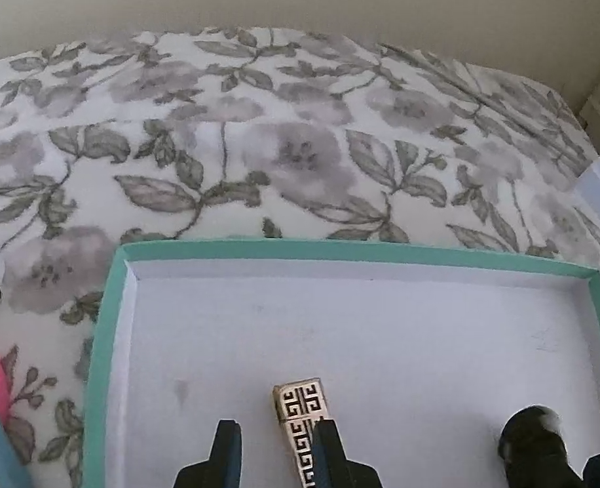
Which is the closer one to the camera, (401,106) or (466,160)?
(466,160)

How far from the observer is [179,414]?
0.161 meters

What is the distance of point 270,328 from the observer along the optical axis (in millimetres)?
190

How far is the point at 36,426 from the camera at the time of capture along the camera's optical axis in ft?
0.486

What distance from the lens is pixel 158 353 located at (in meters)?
0.175

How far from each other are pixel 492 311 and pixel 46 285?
253 mm

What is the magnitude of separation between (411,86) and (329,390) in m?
0.278

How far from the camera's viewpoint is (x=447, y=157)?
273mm

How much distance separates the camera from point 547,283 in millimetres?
223

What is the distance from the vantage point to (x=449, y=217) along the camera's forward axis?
0.253 meters

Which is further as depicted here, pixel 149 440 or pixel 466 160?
pixel 466 160

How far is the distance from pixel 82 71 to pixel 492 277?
36.7 cm

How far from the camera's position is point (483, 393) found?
0.605 feet

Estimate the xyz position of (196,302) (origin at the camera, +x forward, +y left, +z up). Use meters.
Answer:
(0.192, 0.051, -0.028)

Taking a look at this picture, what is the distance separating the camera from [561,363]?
20.1 cm

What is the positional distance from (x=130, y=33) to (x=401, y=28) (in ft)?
0.944

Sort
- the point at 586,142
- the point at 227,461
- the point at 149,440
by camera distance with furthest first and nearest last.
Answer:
the point at 586,142
the point at 149,440
the point at 227,461

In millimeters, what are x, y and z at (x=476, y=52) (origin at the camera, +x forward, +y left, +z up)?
(421, -214, 245)

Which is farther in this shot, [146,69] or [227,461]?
[146,69]

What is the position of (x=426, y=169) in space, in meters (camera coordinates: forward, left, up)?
(0.264, -0.085, 0.053)

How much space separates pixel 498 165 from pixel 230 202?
21.0 cm

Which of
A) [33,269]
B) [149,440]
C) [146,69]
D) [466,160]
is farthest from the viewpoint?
[146,69]

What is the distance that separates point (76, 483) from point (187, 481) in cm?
10.8
